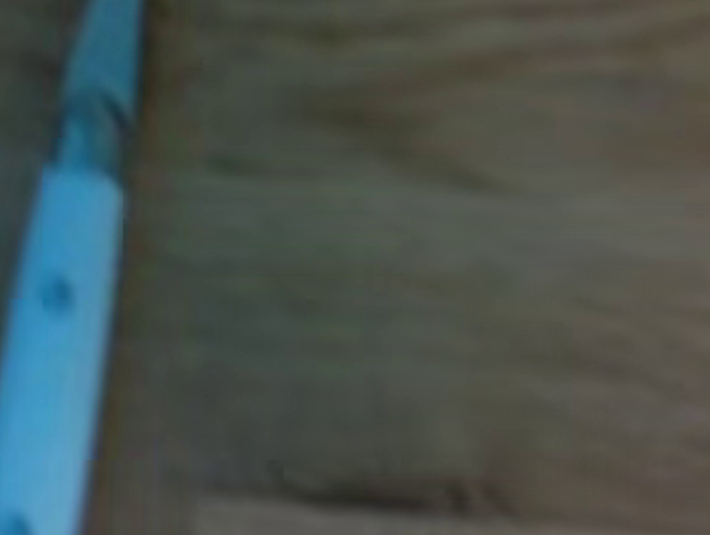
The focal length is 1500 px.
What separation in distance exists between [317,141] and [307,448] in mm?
50

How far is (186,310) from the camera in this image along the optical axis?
0.239 metres

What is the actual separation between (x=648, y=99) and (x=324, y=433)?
0.247ft

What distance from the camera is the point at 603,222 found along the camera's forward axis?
244 millimetres

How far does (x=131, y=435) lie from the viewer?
234mm

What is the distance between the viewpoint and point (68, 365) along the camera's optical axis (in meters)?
0.224

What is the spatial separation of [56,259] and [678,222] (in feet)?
0.322

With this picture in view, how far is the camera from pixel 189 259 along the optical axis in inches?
9.49

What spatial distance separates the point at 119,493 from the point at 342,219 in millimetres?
56

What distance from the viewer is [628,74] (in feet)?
0.819

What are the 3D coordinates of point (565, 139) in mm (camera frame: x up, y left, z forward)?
(21, -34, 247)

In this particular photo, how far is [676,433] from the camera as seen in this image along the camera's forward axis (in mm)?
236

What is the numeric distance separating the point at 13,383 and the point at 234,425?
1.39 inches

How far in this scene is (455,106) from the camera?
0.819 feet

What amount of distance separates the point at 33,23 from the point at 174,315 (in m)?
0.057

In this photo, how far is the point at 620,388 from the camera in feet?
0.780

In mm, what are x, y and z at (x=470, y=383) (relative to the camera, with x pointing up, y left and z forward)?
(-18, -18, 238)

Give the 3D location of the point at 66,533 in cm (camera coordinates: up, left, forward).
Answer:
(-4.0, 4.3, 22.1)
